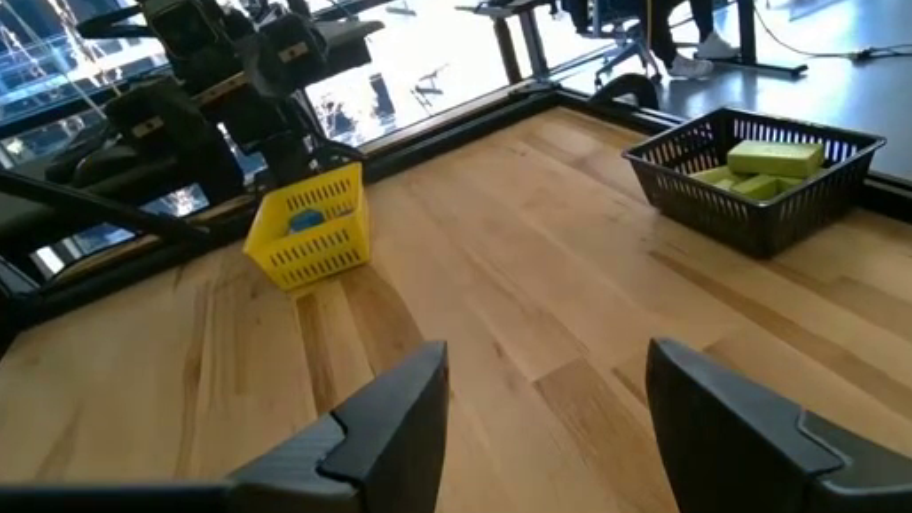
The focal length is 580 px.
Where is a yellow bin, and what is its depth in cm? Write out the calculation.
Pixel: (302, 256)
Edges: (246, 252), (367, 210)
Apparent size = √((367 − 246)² + (252 − 210)²) = 128 px
True size ≈ 11.4 cm
Depth = focal length × true size ÷ apparent size = 580 × 11.4 ÷ 128 = 51.7 cm
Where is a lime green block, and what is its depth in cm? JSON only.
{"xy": [779, 158], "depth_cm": 41.8}
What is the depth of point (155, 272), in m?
0.70
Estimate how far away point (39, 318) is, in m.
0.67
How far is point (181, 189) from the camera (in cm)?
96.7
